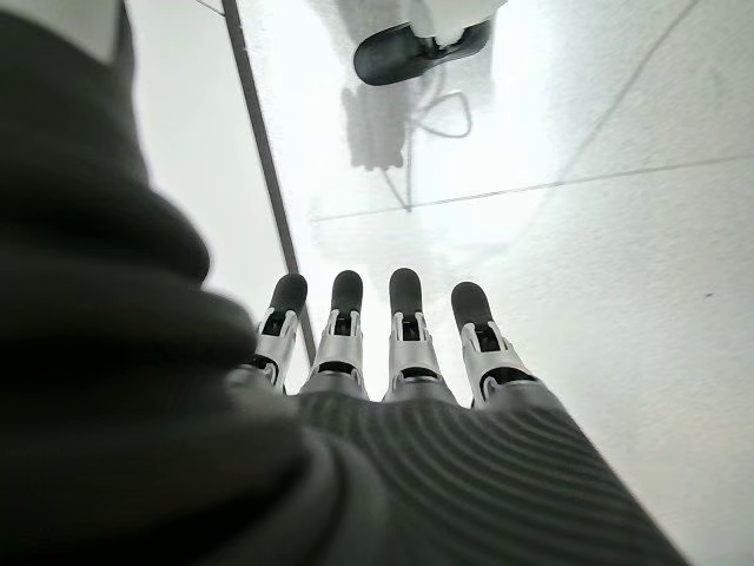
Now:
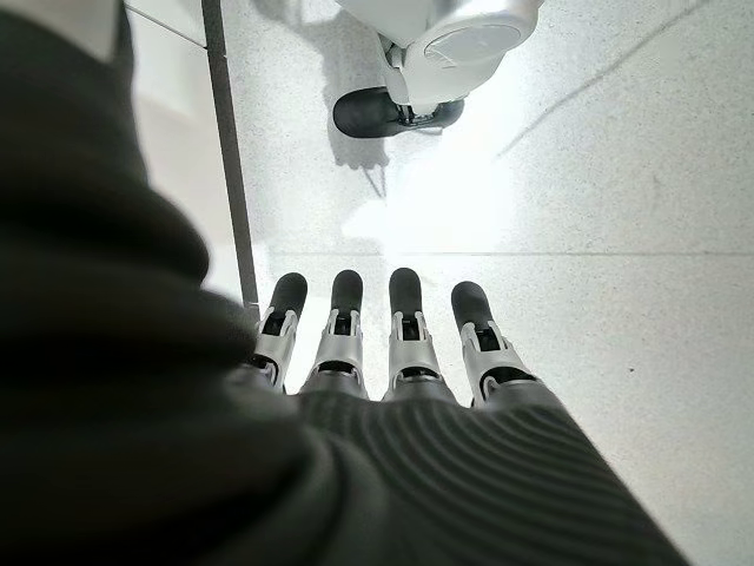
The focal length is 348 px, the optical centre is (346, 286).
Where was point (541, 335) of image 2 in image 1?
[602, 268]
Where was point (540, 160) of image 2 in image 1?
[582, 74]
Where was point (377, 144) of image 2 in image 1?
[402, 88]
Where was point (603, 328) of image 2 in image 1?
[673, 251]
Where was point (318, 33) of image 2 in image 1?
out of view
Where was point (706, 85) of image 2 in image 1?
out of view
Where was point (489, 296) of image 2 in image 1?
[540, 233]
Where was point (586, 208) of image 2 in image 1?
[639, 119]
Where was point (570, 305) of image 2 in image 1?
[633, 231]
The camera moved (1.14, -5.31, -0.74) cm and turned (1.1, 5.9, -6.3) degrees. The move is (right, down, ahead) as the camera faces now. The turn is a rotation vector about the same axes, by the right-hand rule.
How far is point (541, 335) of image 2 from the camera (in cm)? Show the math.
In image 1: (602, 268)
Lens distortion: small
With the camera's turn undone = (602, 268) rotated by (-1.1, -5.9, 6.3) degrees = (551, 300)
Parallax in y = 300 − 335 = -35 px
Pixels from centre = 300 − 286 = 14 px
Depth = (focal length × move down − pixels from centre × move ahead) / parallax = (348 × (-5.31) − 14 × (-0.74)) / (-35) = (-1847.88 − (-10.36)) / (-35) = -1837.52 / (-35) = 52.5 cm
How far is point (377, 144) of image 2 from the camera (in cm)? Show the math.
In image 1: (402, 88)
Lens distortion: small
With the camera's turn undone = (402, 88) rotated by (-1.1, -5.9, 6.3) degrees = (386, 105)
Parallax in y = 105 − 144 = -39 px
Pixels from centre = 105 − 286 = -181 px
Depth = (focal length × move down − pixels from centre × move ahead) / parallax = (348 × (-5.31) − (-181) × (-0.74)) / (-39) = (-1847.88 − 133.94) / (-39) = -1981.82 / (-39) = 50.8 cm
